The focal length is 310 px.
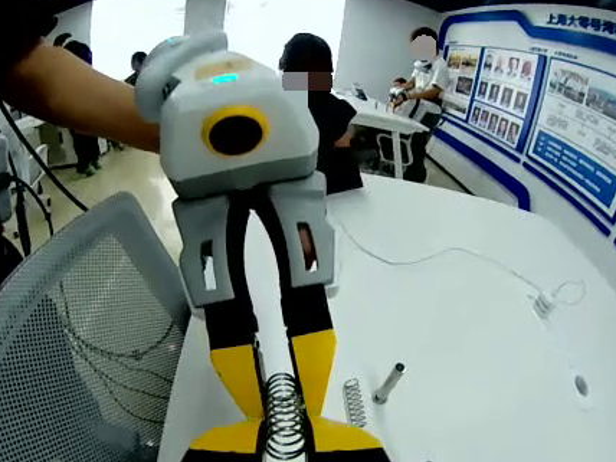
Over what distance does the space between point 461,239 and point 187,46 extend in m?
0.642

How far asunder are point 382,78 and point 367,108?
2.375 meters

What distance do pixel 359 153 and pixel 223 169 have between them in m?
0.601

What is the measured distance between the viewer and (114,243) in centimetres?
27.4

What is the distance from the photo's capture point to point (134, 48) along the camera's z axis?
364.5cm

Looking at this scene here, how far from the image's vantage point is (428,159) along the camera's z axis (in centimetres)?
447.9

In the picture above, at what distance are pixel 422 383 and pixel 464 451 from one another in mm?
97

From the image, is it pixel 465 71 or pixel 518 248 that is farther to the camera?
pixel 465 71

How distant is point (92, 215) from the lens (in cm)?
25.1

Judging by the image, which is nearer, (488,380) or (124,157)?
(488,380)

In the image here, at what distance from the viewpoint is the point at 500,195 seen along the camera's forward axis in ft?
9.143

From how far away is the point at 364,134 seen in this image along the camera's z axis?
8.157ft

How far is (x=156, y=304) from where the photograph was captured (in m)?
0.327

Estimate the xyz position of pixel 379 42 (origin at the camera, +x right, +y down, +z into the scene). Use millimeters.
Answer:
(1120, -2942, 3953)

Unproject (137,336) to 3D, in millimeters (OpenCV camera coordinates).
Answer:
(-189, 111, 283)

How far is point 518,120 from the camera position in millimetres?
2407

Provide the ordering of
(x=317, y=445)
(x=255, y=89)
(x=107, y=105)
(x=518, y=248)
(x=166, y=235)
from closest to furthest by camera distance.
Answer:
(x=317, y=445), (x=255, y=89), (x=107, y=105), (x=518, y=248), (x=166, y=235)

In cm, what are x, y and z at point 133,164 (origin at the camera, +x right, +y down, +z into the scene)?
(-189.2, -79.8, 291.0)

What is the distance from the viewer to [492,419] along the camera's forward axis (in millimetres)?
256

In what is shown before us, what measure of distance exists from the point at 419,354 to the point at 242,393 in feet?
0.925

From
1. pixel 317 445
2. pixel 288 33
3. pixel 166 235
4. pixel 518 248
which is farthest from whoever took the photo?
pixel 288 33

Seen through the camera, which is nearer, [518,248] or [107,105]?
[107,105]

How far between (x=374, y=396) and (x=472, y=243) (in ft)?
1.532
